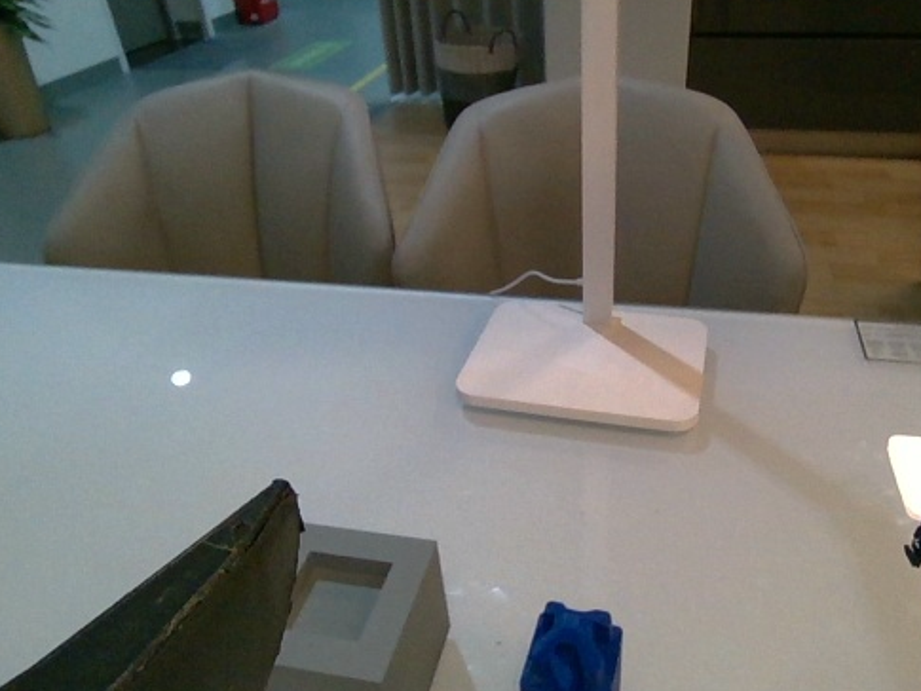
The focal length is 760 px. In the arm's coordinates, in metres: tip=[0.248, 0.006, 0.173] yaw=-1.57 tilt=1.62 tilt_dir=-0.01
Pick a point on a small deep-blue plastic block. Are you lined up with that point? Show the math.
Small deep-blue plastic block: pixel (570, 676)
Spot straight below the gripper: below the picture
Error right in the picture ≈ -0.003 m
Error up in the picture ≈ 0.178 m
Picture right, in the arm's axes = (cos(yaw), sin(yaw)) = (cos(-1.57), sin(-1.57)) = (0.001, -1.000)
Picture up, in the arm's axes = (-sin(yaw), cos(yaw)) = (1.000, 0.001)
Move = error right × picture right + error up × picture up = -0.003 × (0.001, -1.000) + 0.178 × (1.000, 0.001) = (0.178, 0.003) m
Goal = tip + move = (0.248, 0.006) + (0.178, 0.003) = (0.426, 0.009) m
Distance to move = √(0.178² + 0.003²) = 0.178 m
Lined up (within 0.02 m)? 0.178 ≥ 0.02, so no
